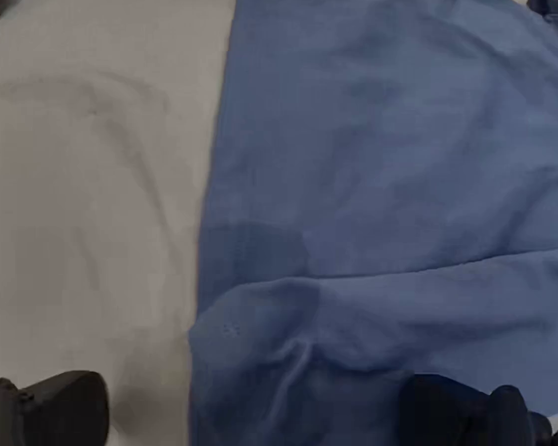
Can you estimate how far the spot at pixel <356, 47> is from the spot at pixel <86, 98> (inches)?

7.2 inches

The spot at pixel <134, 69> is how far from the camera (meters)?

0.157 meters

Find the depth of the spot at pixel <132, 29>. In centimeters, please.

18.2 centimeters

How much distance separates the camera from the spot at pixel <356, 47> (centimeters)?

15.8 centimeters

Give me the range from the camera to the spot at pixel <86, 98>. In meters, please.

0.152 meters

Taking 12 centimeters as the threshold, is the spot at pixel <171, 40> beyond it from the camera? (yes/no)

yes

